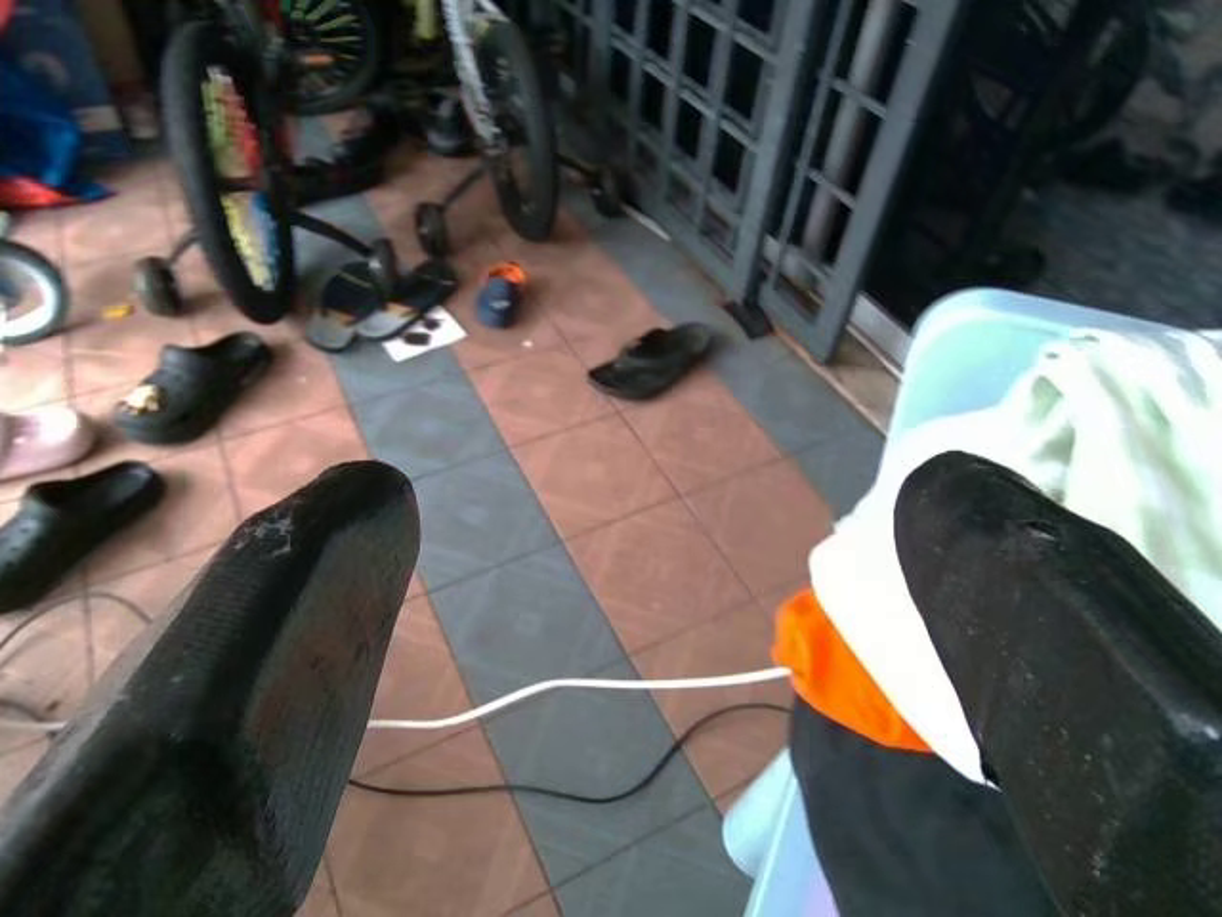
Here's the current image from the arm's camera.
What's the grasp width for the orange garment at (x=833, y=682)? Use cm. Leave out the unit.
2.3
Give the true size of the orange garment at (x=833, y=682) along its longest axis. Use cm. Leave out the unit.
6.2
Range to the orange garment at (x=833, y=682)? Use cm. Leave out the unit.
28.0
